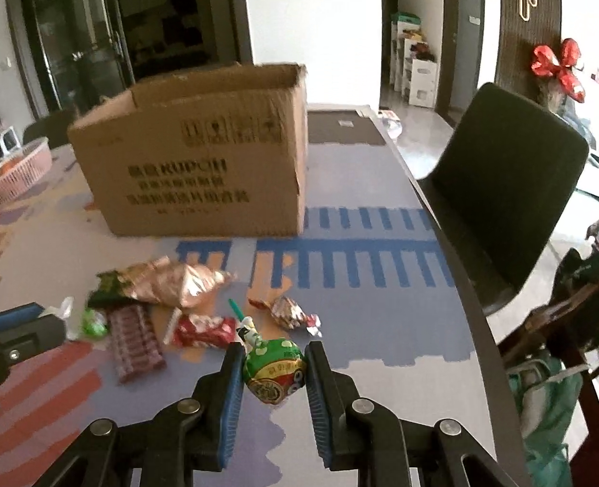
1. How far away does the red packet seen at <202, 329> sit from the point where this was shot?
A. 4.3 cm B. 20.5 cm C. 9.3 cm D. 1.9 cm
B.
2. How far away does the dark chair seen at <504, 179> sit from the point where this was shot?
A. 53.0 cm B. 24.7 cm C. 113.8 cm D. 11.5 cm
A.
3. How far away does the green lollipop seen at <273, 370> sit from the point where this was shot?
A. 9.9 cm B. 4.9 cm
A.
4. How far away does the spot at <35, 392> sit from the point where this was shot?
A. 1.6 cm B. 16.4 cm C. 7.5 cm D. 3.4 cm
B.
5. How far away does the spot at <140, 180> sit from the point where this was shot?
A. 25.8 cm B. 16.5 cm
A.
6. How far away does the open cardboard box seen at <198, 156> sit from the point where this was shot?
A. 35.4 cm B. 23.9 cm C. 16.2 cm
B.
